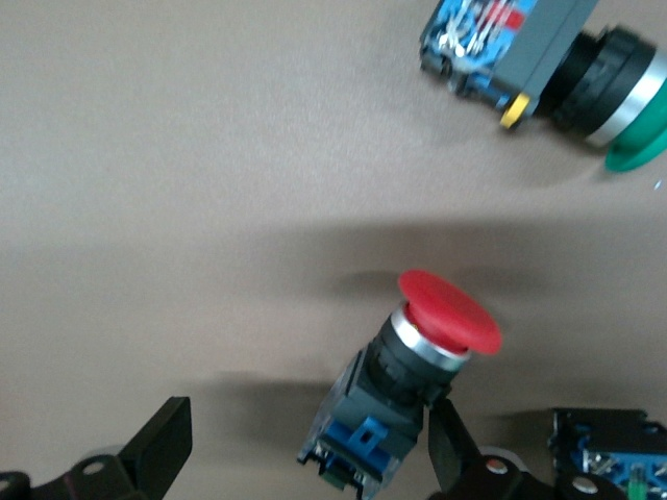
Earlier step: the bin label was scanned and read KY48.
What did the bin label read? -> KY48
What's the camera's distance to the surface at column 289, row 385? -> Maybe 17.6 cm.
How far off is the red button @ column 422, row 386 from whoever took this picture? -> Around 14.0 cm.
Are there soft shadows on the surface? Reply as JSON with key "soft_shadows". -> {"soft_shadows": true}
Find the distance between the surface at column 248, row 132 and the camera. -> Looks like 15.9 cm.
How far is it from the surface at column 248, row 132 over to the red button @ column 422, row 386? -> Around 11.5 cm, point to point.
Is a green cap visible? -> Yes, there is a green cap at the upper right.
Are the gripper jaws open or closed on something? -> The jaws are apart, with open space between them.
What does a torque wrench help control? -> It helps control how tightly a bolt or nut is fastened.
